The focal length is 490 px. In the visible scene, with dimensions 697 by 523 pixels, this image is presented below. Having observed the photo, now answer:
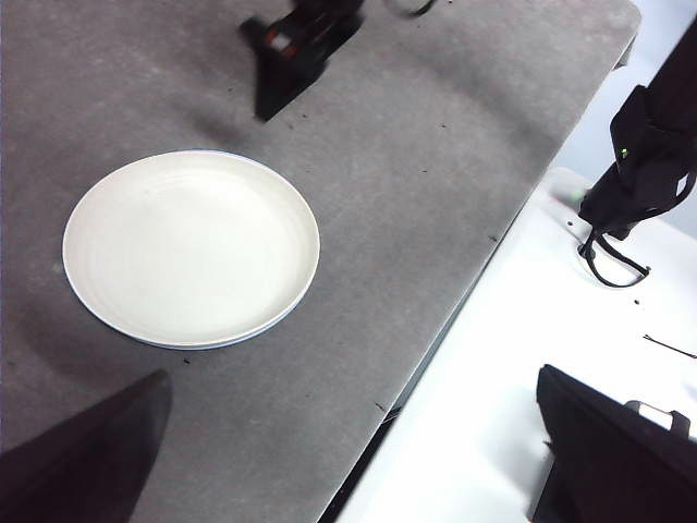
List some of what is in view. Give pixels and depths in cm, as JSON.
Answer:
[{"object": "white plate", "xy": [190, 248], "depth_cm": 43.9}, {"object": "white surface carrying black equipment", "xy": [637, 165], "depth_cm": 45.0}]

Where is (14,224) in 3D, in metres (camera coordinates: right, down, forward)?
(-0.293, -0.032, 0.426)

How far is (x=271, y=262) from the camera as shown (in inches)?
17.53

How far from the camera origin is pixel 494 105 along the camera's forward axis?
0.632 m

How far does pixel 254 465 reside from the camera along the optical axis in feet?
1.192

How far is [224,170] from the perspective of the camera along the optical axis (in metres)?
0.483

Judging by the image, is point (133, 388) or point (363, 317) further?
point (363, 317)

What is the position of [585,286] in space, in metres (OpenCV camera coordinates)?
(0.231, 0.024, 0.502)

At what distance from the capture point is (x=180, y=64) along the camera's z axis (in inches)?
22.05

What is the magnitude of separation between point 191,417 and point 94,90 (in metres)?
0.361

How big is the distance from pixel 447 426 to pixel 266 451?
0.145 m

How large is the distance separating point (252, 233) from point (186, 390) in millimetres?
149

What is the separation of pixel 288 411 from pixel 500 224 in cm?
29.6

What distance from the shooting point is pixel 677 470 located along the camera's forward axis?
74mm

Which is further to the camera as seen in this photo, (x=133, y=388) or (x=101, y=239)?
(x=101, y=239)

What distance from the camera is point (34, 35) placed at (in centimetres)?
54.2

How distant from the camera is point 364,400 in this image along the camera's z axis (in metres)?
0.403

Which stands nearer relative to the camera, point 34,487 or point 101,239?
point 34,487
